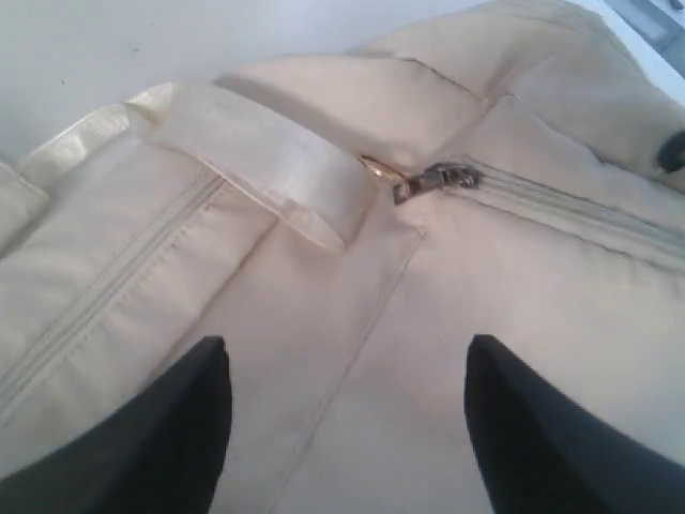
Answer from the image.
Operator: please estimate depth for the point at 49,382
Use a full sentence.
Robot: The distance from the camera to the point at 49,382 comes out to 19.9 cm.
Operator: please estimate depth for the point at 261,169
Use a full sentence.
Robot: The distance from the camera to the point at 261,169 comes out to 24.1 cm.
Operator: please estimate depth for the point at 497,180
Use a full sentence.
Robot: The distance from the camera to the point at 497,180 comes out to 25.5 cm.
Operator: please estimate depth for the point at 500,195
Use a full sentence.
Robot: The distance from the camera to the point at 500,195 comes out to 25.5 cm.
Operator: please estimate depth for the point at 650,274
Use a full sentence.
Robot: The distance from the camera to the point at 650,274 comes out to 24.1 cm.
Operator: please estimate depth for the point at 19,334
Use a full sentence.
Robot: The distance from the camera to the point at 19,334 comes out to 20.4 cm.
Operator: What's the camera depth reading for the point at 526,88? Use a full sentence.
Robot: Measured from the camera, the point at 526,88 is 27.2 cm away.
